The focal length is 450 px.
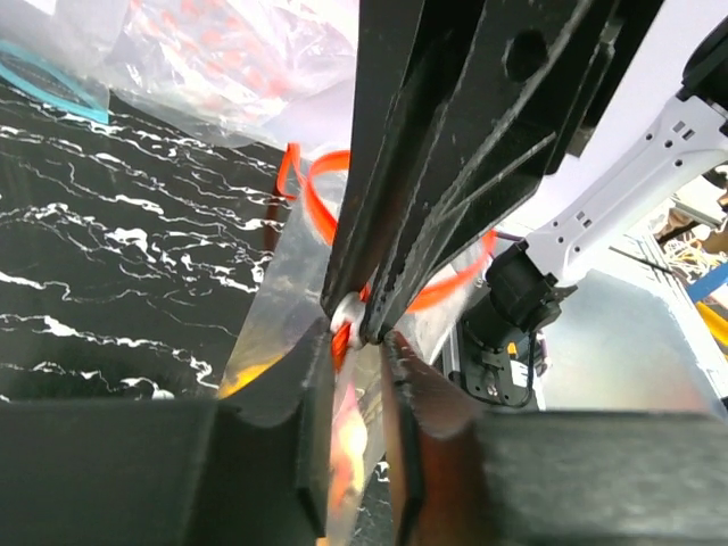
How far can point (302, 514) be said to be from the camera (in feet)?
0.247

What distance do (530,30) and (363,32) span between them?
3.8 centimetres

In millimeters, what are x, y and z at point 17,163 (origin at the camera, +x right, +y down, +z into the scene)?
(-377, -123, 475)

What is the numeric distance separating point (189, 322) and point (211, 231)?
130 millimetres

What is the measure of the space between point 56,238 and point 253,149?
0.298 meters

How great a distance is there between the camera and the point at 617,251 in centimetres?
91.8

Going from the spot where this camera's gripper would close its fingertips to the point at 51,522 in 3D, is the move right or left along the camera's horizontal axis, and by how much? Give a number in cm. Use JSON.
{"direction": "left", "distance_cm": 1.9}

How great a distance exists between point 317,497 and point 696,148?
0.412 m

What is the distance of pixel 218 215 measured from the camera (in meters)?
0.542

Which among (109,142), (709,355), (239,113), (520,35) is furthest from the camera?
(709,355)

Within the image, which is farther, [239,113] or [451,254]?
[239,113]

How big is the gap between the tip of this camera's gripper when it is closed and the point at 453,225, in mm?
49

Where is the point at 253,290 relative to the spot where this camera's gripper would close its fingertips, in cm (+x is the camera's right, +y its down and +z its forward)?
(-12.2, -0.4, 34.0)

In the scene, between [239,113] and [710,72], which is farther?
[239,113]

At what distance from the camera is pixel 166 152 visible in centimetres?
57.5

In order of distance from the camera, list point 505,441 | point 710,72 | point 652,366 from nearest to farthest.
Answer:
1. point 505,441
2. point 710,72
3. point 652,366

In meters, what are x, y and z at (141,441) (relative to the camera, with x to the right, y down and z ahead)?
(-0.017, 0.012, 0.033)

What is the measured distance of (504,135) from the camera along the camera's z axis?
0.413 feet

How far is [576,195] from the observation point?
31.72 inches

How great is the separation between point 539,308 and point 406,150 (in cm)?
41.0

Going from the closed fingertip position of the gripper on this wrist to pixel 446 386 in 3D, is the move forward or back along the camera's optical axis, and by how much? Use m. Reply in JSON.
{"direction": "back", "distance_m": 0.059}

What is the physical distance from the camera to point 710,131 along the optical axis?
0.349m

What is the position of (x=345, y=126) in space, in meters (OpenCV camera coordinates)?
(-0.033, -0.244, 0.718)

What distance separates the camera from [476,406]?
0.260ft

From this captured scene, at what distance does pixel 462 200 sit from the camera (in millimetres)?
118

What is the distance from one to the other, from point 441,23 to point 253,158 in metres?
0.576
